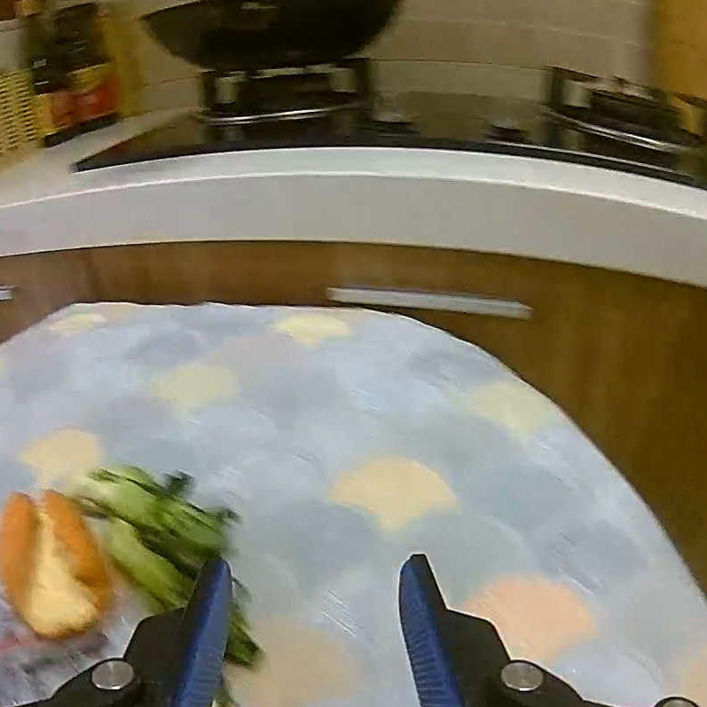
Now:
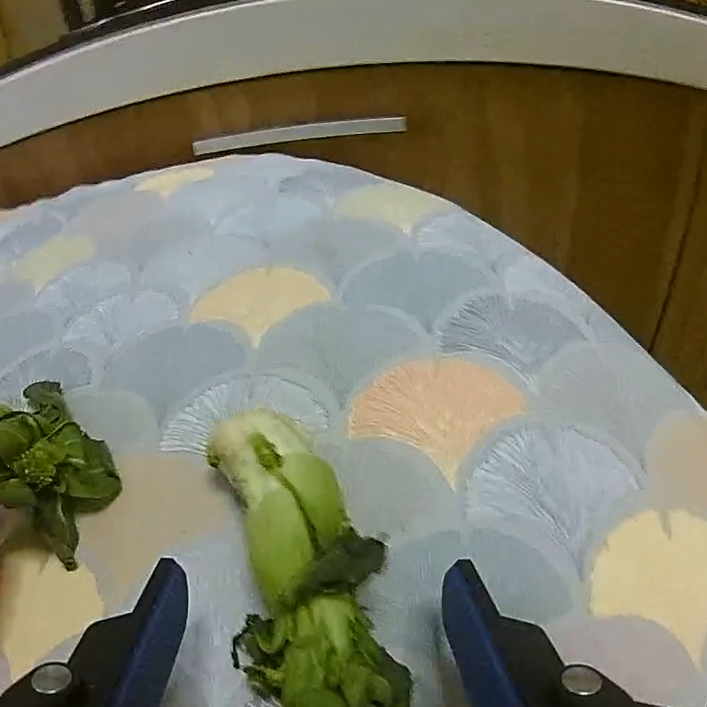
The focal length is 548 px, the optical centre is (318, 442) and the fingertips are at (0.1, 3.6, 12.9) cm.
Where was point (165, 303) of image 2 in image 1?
[308, 472]
